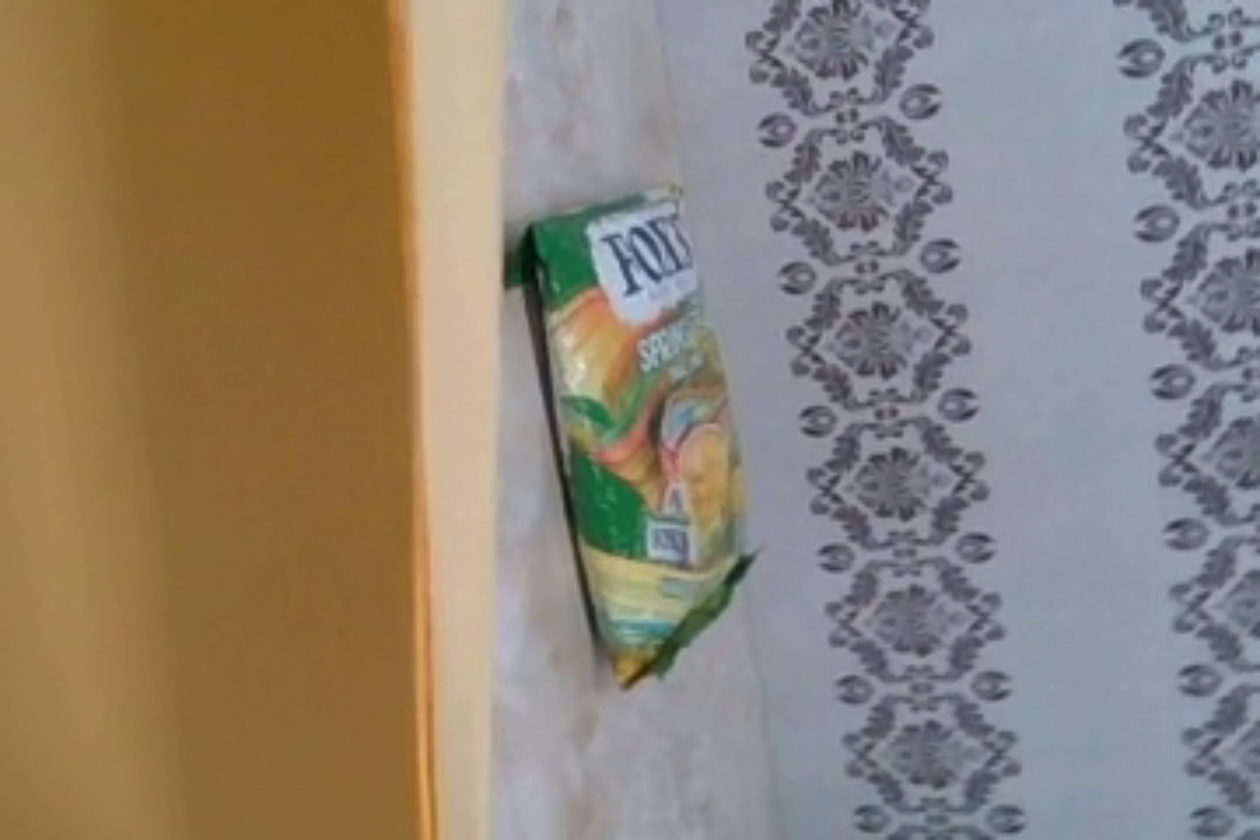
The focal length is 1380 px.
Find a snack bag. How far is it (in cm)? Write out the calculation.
Pixel: (635, 372)
Opposite edges: (598, 206), (686, 638)
Size in pixels = √((686 − 598)² + (638 − 206)²) = 441 px
Actual size ≈ 13.8 cm
Distance from the camera = focal length × actual size / size in pixels = 1380 × 13.8 / 441 = 43.2 cm
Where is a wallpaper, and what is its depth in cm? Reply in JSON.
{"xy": [1062, 215], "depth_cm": 51.6}
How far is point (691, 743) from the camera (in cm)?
51.7
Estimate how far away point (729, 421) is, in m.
0.485
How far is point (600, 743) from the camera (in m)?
0.434
